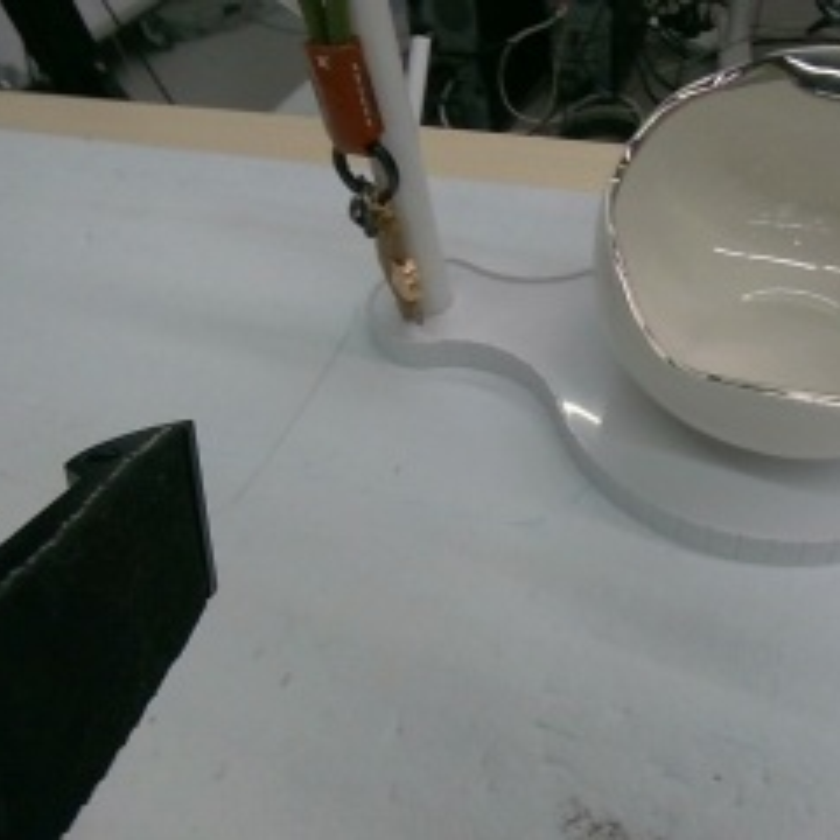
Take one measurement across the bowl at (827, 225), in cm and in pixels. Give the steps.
True size ≈ 12.6 cm
Edge pixels: (833, 47), (833, 456)
Apparent size = 456 − 47 = 409 px
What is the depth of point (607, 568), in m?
0.26
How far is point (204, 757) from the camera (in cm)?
23.5
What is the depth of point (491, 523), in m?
0.28
